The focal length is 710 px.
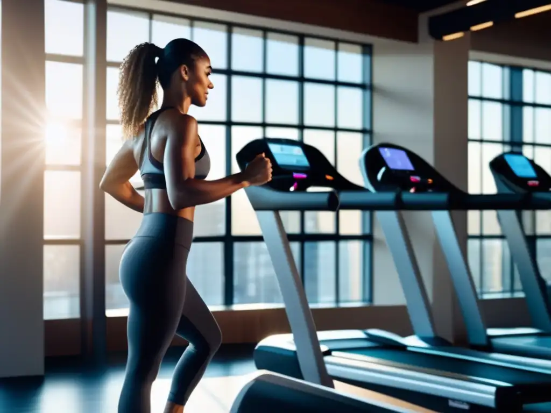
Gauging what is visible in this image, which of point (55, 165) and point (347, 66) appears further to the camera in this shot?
point (347, 66)

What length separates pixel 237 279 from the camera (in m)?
6.19

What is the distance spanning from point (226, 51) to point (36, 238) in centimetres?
249

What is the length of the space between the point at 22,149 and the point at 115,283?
5.16 ft

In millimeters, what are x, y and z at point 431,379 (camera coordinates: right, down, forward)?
(739, 820, 3352)

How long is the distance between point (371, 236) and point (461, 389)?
3.69m

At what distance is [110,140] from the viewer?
5707 millimetres

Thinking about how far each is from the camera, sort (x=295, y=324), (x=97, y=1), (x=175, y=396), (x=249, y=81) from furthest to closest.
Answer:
(x=249, y=81) > (x=97, y=1) > (x=295, y=324) > (x=175, y=396)

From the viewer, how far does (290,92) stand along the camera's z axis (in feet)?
21.2

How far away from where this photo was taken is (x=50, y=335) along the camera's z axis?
5.21 m

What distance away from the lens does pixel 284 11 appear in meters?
5.95

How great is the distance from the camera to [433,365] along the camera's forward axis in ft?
11.9

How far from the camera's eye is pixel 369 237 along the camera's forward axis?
682 cm

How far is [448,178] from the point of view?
6465 millimetres

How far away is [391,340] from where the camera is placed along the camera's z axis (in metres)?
4.27

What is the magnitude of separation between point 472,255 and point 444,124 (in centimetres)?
149

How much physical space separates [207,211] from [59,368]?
190 centimetres

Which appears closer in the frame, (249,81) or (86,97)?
(86,97)

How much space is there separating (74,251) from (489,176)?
428 cm

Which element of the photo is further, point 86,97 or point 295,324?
point 86,97

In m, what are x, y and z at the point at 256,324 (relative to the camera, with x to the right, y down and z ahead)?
(-0.16, 1.00, 5.99)

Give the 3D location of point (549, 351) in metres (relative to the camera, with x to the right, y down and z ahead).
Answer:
(1.65, 0.88, 4.25)

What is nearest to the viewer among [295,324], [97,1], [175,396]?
[175,396]
